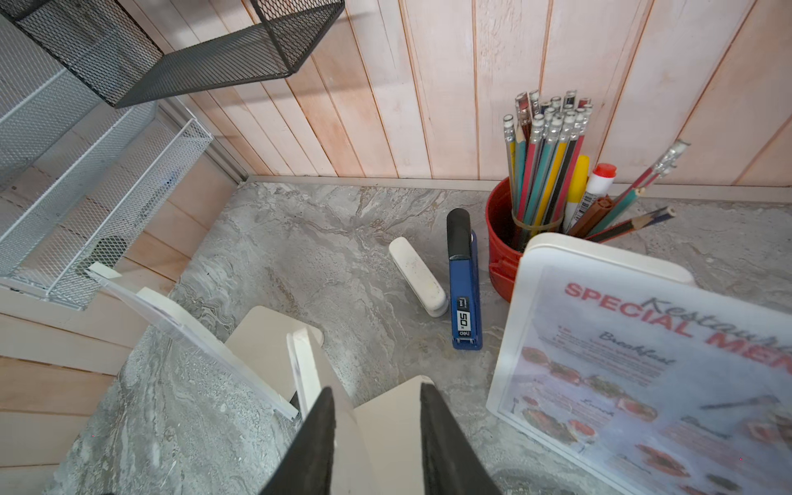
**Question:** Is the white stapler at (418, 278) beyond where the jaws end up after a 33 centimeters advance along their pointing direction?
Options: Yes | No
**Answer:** No

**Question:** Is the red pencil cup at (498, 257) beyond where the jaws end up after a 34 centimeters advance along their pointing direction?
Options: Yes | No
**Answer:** No

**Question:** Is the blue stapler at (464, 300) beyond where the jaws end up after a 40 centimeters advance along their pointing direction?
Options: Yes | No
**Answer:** No

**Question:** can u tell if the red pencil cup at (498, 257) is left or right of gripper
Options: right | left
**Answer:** right

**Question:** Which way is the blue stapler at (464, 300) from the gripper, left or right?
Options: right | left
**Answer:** right

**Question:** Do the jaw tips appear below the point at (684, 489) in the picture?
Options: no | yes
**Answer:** no

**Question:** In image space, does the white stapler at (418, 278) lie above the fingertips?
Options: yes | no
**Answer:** yes

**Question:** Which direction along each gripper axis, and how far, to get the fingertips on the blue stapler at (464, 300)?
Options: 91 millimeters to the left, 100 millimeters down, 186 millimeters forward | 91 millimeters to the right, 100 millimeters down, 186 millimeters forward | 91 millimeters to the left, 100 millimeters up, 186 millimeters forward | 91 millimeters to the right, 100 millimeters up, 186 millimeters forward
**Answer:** 91 millimeters to the right, 100 millimeters down, 186 millimeters forward

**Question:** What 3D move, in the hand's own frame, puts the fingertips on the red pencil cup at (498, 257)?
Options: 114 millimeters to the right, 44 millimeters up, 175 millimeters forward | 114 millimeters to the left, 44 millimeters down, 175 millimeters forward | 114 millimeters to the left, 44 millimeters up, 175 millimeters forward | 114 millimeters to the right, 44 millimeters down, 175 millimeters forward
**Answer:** 114 millimeters to the right, 44 millimeters down, 175 millimeters forward

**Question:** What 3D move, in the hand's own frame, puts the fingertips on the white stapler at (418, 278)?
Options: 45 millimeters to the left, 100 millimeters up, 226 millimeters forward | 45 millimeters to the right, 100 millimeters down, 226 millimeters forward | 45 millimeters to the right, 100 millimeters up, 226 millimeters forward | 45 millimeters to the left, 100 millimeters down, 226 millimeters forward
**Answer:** 45 millimeters to the right, 100 millimeters down, 226 millimeters forward

